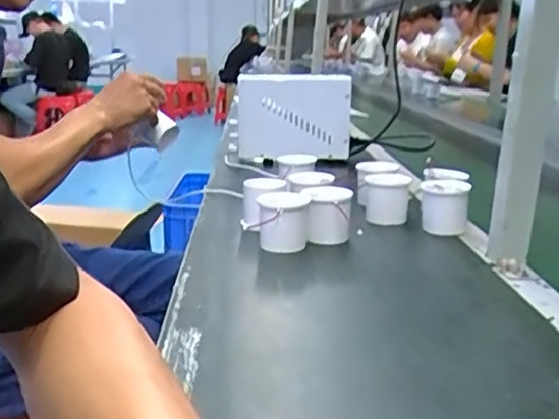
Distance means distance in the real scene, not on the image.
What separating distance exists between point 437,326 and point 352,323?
6.7 cm

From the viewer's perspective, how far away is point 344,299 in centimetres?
55.0

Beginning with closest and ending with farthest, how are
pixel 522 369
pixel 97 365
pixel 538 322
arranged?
pixel 97 365 → pixel 522 369 → pixel 538 322

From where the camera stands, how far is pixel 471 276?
610mm

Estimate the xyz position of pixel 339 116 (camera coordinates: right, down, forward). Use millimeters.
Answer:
(104, -162, 1101)

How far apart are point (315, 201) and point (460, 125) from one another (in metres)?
1.358

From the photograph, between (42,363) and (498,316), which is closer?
(42,363)

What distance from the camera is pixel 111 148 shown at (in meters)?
1.019

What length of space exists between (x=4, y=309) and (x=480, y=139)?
5.346ft

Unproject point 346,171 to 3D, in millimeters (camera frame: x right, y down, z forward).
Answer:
(118, -67, 1111)

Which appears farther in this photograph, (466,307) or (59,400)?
(466,307)

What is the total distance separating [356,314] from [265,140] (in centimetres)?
65.4

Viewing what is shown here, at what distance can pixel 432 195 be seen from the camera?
737 mm

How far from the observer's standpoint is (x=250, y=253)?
2.205 ft

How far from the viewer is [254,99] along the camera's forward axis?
112.3 cm

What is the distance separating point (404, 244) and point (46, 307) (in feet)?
1.537

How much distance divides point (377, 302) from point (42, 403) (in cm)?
32.3

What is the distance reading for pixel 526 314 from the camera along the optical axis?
528mm

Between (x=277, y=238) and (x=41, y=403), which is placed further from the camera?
(x=277, y=238)

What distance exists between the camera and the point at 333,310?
53.3 cm

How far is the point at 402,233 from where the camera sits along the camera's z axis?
0.741 meters

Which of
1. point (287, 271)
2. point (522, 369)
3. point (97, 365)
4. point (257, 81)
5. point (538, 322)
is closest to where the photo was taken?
point (97, 365)

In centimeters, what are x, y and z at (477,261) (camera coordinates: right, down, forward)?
(20.1, 5.3, 64.9)
